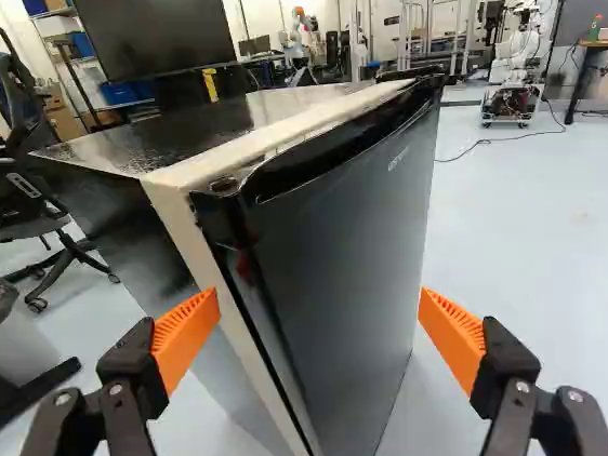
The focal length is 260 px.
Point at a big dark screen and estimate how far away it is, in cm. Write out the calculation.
Pixel: (154, 21)
Edge pixels: (89, 36), (223, 11)
Size in pixels = sqrt((223 - 89)**2 + (36 - 11)**2) = 136 px
Real size ~ 128.5 cm
Distance from the camera = focal length * real size / size in pixels = 260 * 128.5 / 136 = 245.7 cm
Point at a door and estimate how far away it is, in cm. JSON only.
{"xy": [343, 246], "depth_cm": 23.6}
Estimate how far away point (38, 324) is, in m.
1.146
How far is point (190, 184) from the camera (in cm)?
14.4
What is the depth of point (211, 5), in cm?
252.1
